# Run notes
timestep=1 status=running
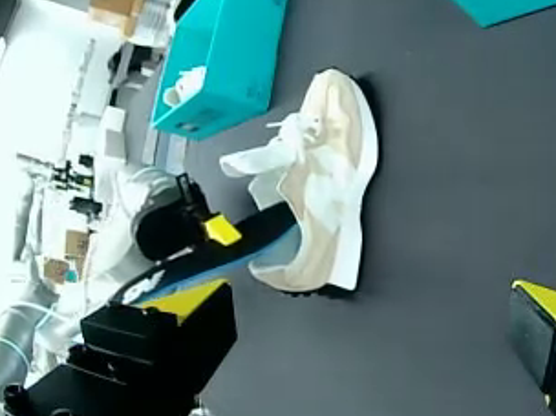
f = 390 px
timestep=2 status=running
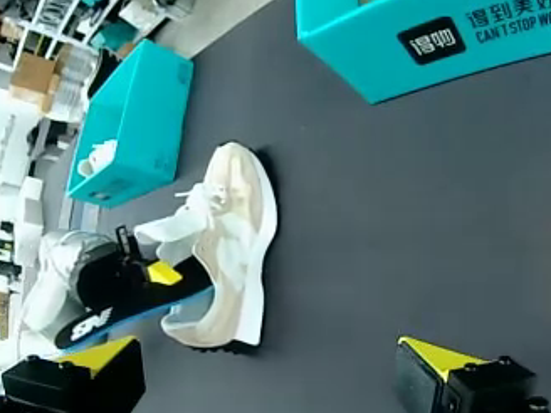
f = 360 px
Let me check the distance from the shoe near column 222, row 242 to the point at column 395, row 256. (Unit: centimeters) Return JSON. {"value_cm": 20.4}
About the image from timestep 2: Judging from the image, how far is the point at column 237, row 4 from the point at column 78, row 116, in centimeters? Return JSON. {"value_cm": 159.7}
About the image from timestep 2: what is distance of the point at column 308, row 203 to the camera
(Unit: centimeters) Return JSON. {"value_cm": 43.9}
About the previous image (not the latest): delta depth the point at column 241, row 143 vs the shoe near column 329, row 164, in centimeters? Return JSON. {"value_cm": 34.0}
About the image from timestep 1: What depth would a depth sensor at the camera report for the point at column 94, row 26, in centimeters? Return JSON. {"value_cm": 428.5}
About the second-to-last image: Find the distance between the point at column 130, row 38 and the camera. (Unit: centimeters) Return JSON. {"value_cm": 270.5}
